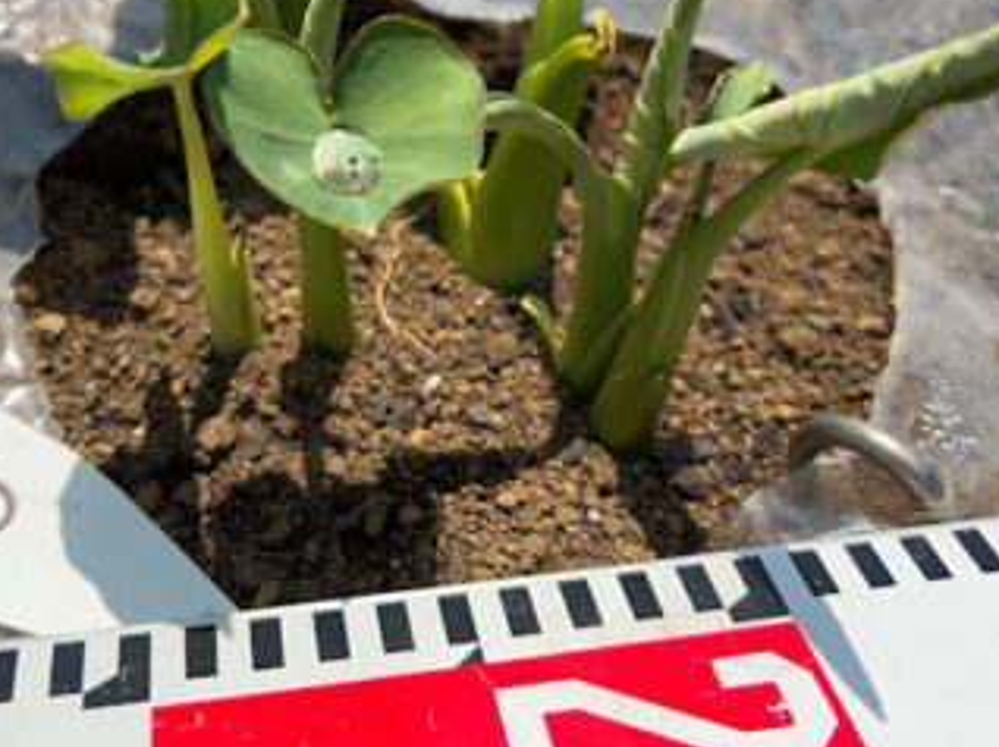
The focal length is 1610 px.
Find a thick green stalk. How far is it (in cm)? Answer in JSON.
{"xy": [554, 89], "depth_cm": 61.0}
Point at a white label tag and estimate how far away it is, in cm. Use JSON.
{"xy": [10, 528], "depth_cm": 56.8}
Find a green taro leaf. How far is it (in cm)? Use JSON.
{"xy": [890, 95], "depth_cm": 46.5}
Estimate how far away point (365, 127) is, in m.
0.496
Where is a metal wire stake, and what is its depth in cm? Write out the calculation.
Position in the image: (874, 453)
Edge pixels: (799, 428), (947, 484)
Size in pixels = √((947 - 799)² + (484 - 428)²) = 158 px
Real size ≈ 5.4 cm
Depth = focal length · real size / size in pixels = 1610 · 5.4 / 158 = 55.0 cm
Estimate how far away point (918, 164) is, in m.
0.728
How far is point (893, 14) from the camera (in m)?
0.795
